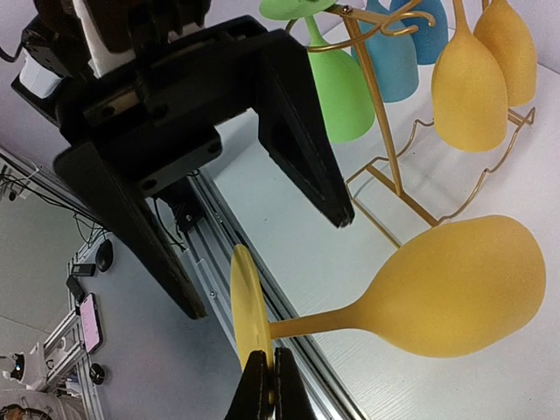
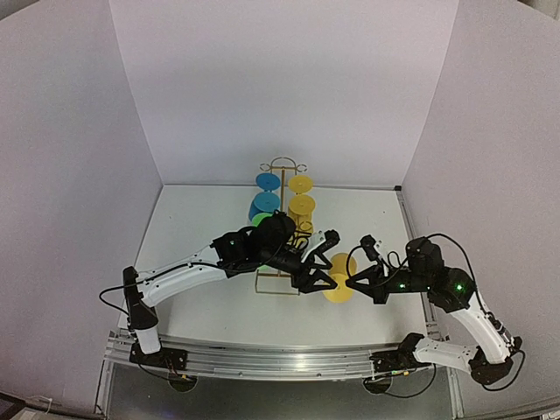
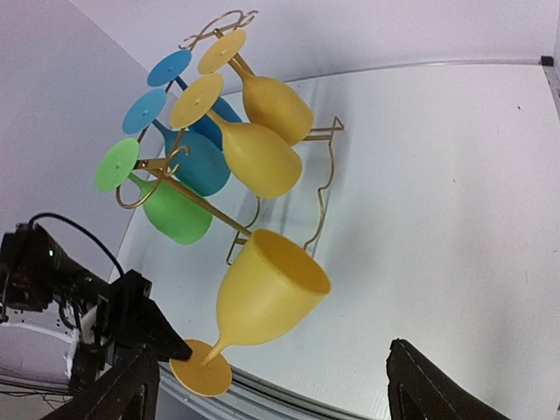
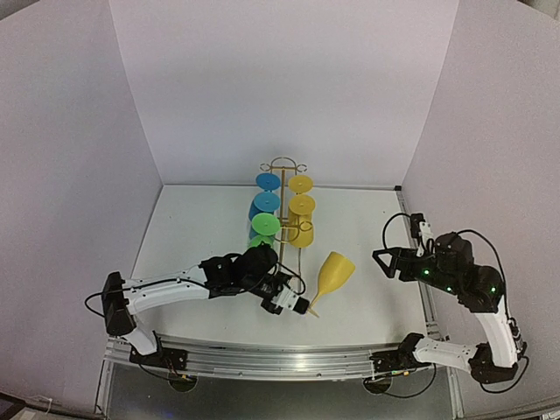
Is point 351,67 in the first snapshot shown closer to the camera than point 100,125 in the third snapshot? Yep
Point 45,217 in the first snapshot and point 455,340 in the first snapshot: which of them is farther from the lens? Point 45,217 in the first snapshot
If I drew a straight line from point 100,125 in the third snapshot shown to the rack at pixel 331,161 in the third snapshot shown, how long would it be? About 0.684m
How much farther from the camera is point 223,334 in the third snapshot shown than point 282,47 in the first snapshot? 0.145m
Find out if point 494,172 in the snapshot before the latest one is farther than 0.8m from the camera Nope
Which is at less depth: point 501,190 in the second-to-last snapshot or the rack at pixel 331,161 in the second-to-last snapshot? Point 501,190 in the second-to-last snapshot
